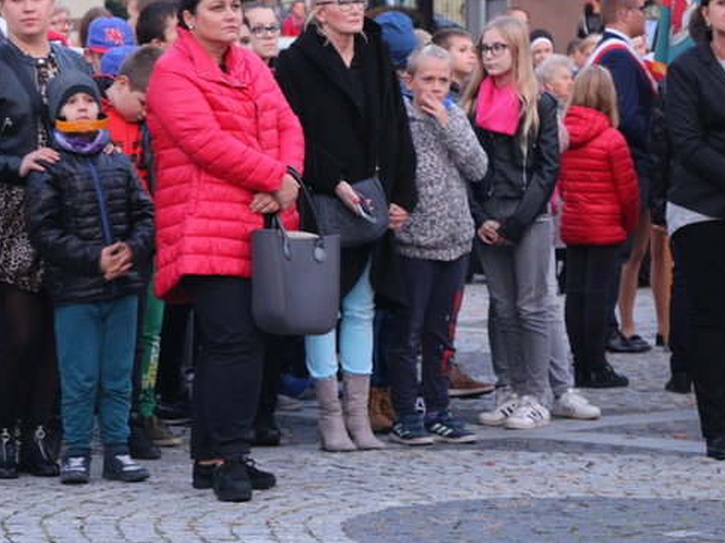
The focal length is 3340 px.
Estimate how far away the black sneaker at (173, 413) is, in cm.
1645.9
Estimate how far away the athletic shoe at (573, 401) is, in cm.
1676.9
